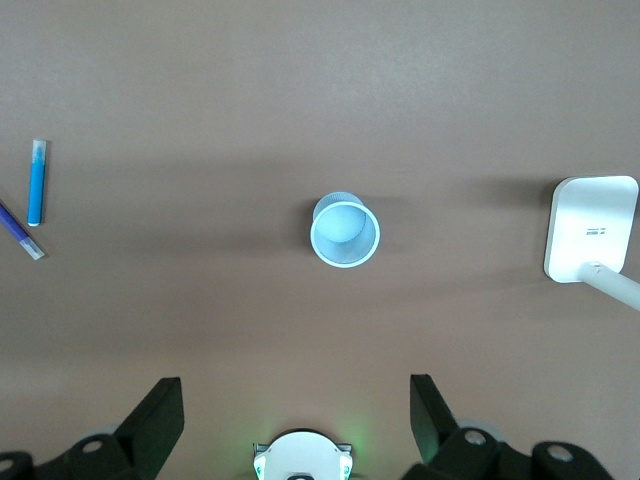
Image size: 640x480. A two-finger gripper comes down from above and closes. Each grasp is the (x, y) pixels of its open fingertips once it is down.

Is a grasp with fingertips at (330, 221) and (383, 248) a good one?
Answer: Yes

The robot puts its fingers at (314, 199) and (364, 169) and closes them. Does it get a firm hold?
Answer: No

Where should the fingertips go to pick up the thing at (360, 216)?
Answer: [[339, 229], [382, 219]]

